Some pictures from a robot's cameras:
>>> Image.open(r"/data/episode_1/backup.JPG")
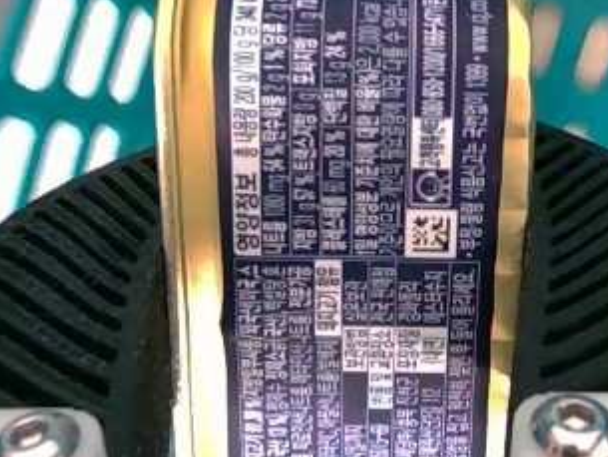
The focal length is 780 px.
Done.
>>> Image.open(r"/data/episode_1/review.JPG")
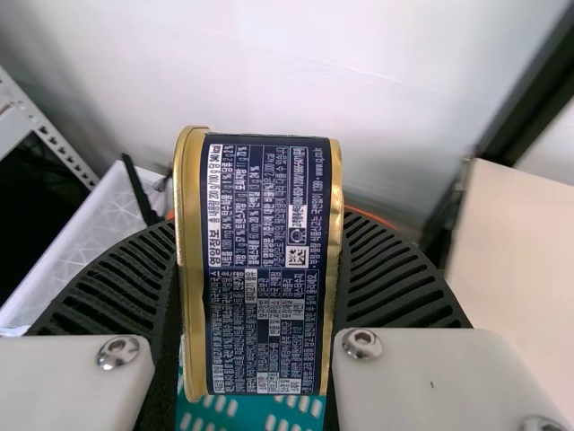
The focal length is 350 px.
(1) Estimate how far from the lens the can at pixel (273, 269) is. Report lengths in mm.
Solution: approx. 104 mm
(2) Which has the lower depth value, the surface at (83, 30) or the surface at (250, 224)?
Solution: the surface at (250, 224)
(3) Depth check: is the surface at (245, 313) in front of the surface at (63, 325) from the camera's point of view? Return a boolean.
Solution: false
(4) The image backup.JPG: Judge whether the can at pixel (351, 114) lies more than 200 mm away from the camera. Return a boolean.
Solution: false
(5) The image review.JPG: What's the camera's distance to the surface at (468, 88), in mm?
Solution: approx. 384 mm
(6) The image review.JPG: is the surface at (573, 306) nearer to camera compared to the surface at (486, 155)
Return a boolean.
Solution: true
